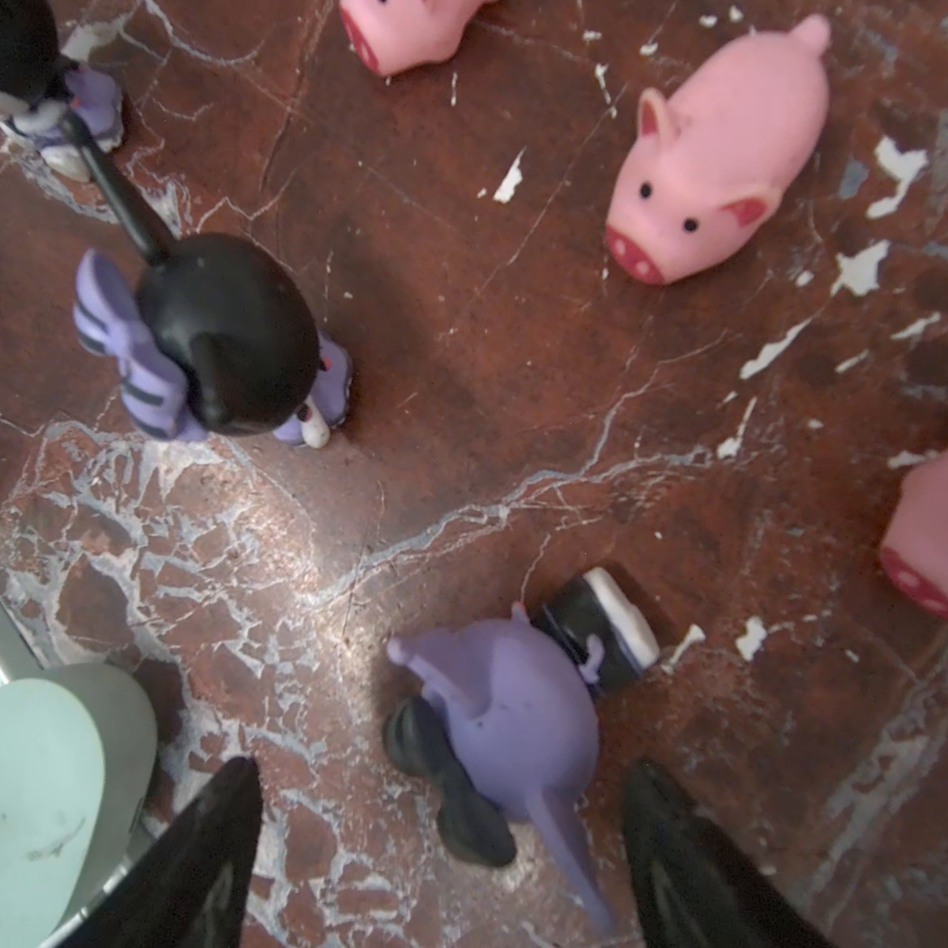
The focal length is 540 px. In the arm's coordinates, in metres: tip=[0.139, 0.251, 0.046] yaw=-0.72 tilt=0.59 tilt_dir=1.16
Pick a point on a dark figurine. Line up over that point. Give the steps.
Dark figurine: at (225, 357)
Where the gripper would land: (428, 783)
Error right in the image ≈ -0.031 m
Error up in the image ≈ 0.069 m
Image right, in the arm's axes = (cos(yaw), sin(yaw)) = (cos(-0.72), sin(-0.72)) = (0.752, -0.659)
Image up, in the arm's axes = (-sin(yaw), cos(yaw)) = (0.659, 0.752)
Move = error right × image right + error up × image up = -0.031 × (0.752, -0.659) + 0.069 × (0.659, 0.752) = (0.022, 0.072) m
Target = tip + move = (0.139, 0.251) + (0.022, 0.072) = (0.161, 0.323) m
Distance to move = √(0.022² + 0.072²) = 0.075 m
Lined up to begin with (within 0.02 m)? 0.075 ≥ 0.02, so no
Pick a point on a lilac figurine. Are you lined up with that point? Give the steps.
Lilac figurine: at (498, 728)
Where the gripper would land: (428, 783)
Error right in the image ≈ 0.013 m
Error up in the image ≈ 0.010 m
Image right, in the arm's axes = (cos(yaw), sin(yaw)) = (cos(-0.72), sin(-0.72)) = (0.752, -0.659)
Image up, in the arm's axes = (-sin(yaw), cos(yaw)) = (0.659, 0.752)
Move = error right × image right + error up × image up = 0.013 × (0.752, -0.659) + 0.010 × (0.659, 0.752) = (0.016, -0.001) m
Target = tip + move = (0.139, 0.251) + (0.016, -0.001) = (0.155, 0.250) m
Distance to move = √(0.016² + (-0.001)²) = 0.016 m
Lined up (within 0.02 m)? 0.016 < 0.02, so yes
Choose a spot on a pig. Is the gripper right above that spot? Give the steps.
Pig: at (404, 34)
Where the gripper would land: (428, 783)
Error right in the image ≈ -0.008 m
Error up in the image ≈ 0.152 m
Image right, in the arm's axes = (cos(yaw), sin(yaw)) = (cos(-0.72), sin(-0.72)) = (0.752, -0.659)
Image up, in the arm's axes = (-sin(yaw), cos(yaw)) = (0.659, 0.752)
Move = error right × image right + error up × image up = -0.008 × (0.752, -0.659) + 0.152 × (0.659, 0.752) = (0.094, 0.120) m
Target = tip + move = (0.139, 0.251) + (0.094, 0.120) = (0.233, 0.371) m
Distance to move = √(0.094² + 0.120²) = 0.152 m
Lined up (within 0.02 m)? 0.152 ≥ 0.02, so no
